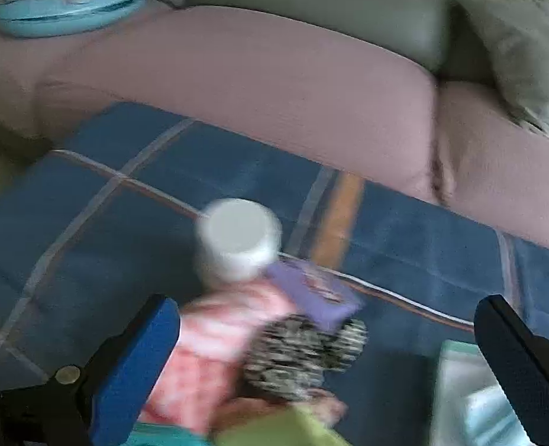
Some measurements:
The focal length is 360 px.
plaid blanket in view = 1
